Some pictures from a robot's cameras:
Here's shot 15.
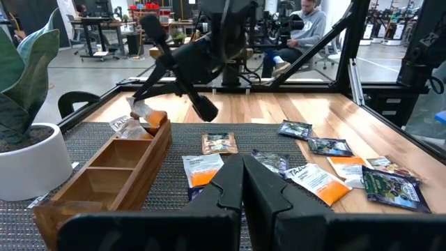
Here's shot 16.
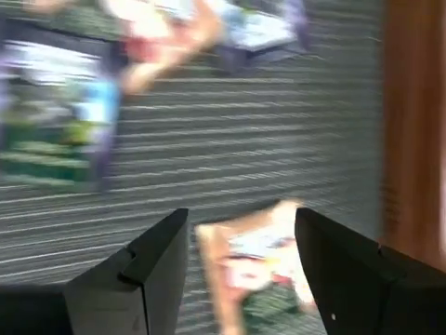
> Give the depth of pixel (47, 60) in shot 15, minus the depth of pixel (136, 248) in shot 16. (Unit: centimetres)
18.7 cm
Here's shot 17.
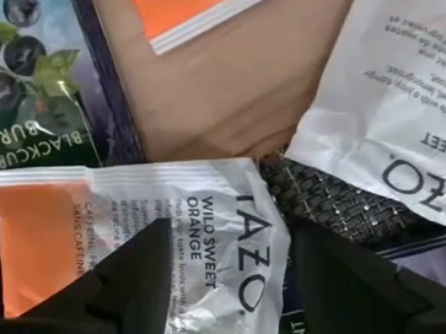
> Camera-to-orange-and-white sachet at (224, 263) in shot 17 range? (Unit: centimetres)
10.3 cm
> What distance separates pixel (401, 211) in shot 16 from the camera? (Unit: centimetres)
20.3 cm
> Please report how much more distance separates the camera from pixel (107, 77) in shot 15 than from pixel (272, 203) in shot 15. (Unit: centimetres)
304.8 cm
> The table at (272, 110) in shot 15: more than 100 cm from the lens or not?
nope
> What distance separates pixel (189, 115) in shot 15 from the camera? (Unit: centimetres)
58.0 cm
